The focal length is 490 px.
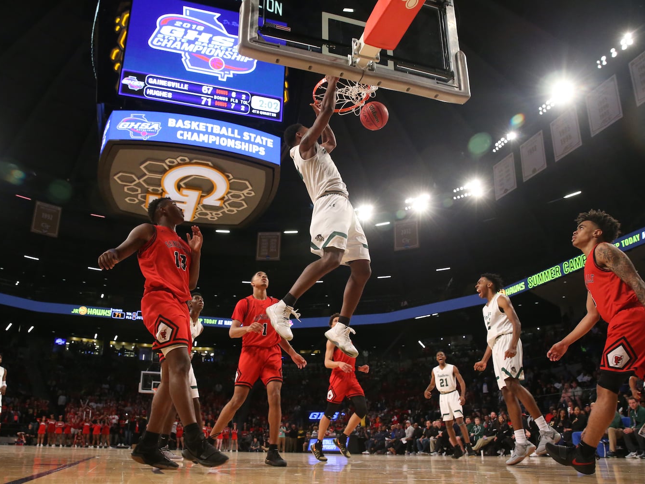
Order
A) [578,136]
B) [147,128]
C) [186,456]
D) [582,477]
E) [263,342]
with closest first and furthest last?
[582,477], [186,456], [263,342], [147,128], [578,136]

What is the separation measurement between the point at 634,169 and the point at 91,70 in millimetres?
20978

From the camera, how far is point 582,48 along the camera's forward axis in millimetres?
15613

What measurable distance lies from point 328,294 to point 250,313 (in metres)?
24.7

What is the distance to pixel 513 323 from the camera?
6.16 meters

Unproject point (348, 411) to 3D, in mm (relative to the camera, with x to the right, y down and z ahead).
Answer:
(1295, 8566, 24983)

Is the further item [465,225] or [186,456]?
[465,225]

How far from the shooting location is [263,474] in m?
3.69

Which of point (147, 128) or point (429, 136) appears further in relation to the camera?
point (429, 136)

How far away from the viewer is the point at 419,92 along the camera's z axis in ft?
15.9

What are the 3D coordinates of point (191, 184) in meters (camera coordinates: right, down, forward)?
(-4.02, -1.76, 15.21)

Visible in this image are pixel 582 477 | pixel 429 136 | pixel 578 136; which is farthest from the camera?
pixel 429 136

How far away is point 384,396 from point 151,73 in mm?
19395

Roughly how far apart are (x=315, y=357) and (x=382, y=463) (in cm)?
2487

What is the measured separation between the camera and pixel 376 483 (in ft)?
9.68

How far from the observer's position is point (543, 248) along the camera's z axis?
81.3ft

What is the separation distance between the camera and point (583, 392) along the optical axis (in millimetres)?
13114

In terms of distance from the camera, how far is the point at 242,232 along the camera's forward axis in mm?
27580

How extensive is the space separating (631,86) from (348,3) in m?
12.0

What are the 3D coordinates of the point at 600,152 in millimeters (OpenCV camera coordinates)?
(9834, -3155, 17480)

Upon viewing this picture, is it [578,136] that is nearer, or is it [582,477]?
[582,477]

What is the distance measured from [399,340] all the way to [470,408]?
1049cm

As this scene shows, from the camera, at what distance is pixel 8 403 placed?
2191cm
